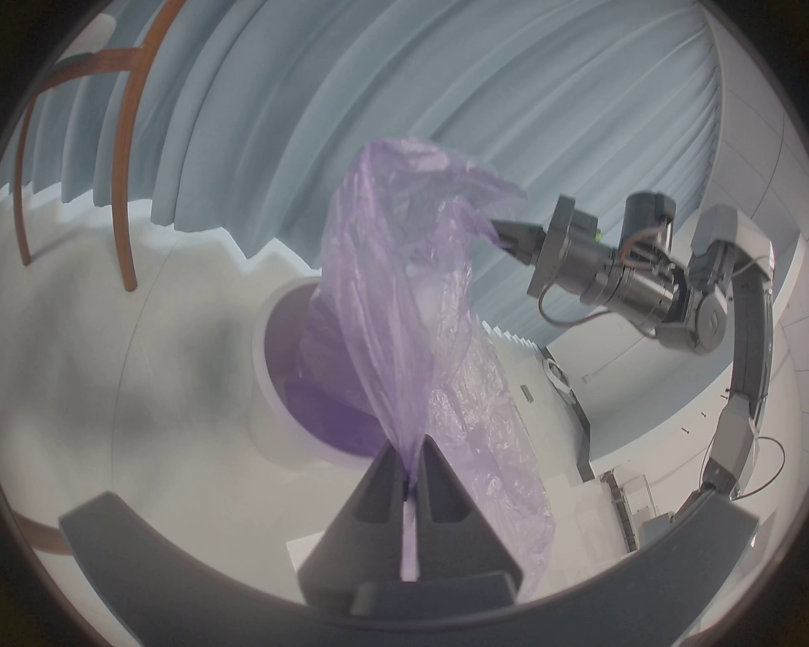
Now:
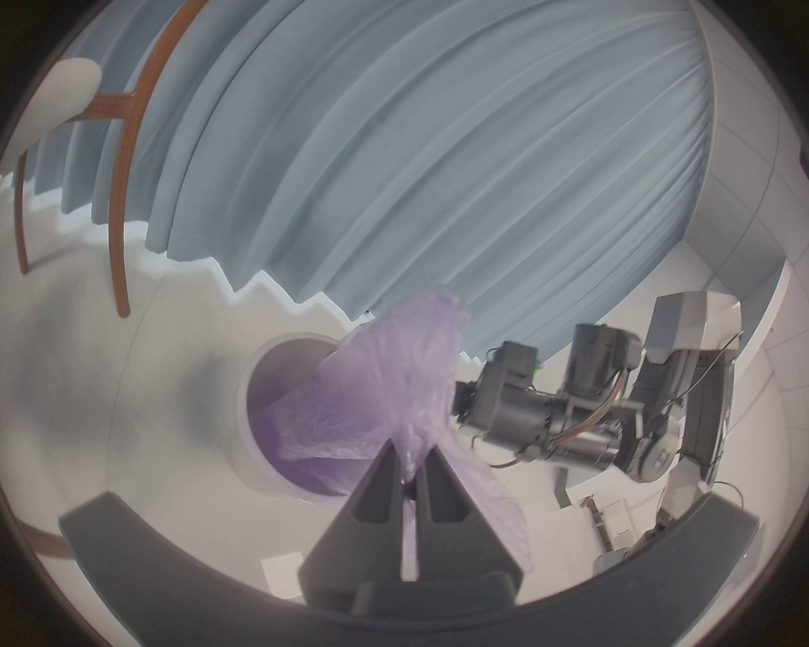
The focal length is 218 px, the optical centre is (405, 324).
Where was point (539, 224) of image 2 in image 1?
[560, 181]
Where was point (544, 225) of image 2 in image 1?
[565, 182]
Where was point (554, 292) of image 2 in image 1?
hidden
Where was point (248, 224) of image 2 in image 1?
[259, 185]
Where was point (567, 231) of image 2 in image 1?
[587, 190]
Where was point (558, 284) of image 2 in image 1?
hidden
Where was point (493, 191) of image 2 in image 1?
[512, 145]
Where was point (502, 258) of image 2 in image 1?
[523, 217]
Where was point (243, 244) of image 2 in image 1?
[254, 206]
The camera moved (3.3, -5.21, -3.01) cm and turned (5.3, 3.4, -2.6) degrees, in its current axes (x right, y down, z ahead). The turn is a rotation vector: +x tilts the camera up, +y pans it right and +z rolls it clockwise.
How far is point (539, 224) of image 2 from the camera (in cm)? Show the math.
In image 1: (560, 181)
Lens distortion: too large to triangulate
Depth ≈ 68.9 cm
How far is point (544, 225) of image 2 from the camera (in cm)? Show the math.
In image 1: (565, 182)
Lens distortion: too large to triangulate
Depth ≈ 68.7 cm
